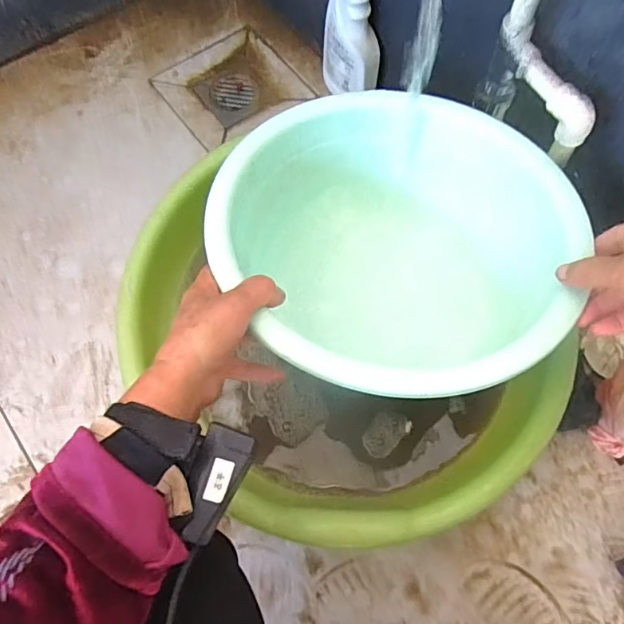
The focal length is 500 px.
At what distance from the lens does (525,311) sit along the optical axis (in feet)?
1.545

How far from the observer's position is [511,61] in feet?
1.550

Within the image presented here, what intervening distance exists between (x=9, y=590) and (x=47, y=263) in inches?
22.08

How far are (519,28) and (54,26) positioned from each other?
0.773m

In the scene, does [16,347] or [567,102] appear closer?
[567,102]

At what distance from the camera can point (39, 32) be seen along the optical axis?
0.835m

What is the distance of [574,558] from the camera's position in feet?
1.850

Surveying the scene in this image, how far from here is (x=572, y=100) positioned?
1.461ft

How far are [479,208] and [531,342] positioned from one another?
188 millimetres

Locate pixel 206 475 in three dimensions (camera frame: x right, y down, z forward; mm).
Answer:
(-62, 96, 294)

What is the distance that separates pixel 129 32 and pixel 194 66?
0.456ft

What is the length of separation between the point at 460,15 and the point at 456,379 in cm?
44.4

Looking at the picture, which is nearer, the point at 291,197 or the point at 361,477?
the point at 291,197

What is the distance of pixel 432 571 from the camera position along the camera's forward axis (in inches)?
21.94

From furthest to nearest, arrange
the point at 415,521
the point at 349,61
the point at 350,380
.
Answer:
the point at 349,61 > the point at 415,521 > the point at 350,380

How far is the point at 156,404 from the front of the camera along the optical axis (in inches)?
11.51

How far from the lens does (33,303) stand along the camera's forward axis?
677mm

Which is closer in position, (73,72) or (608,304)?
(608,304)

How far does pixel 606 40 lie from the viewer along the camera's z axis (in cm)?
45.5

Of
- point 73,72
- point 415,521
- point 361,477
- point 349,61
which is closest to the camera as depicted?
point 415,521

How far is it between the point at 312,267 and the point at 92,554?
0.343m

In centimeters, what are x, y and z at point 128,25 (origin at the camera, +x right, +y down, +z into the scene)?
(-31.6, -49.3, 86.3)

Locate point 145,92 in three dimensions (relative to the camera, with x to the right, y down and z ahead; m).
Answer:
(-0.270, -0.355, 0.812)
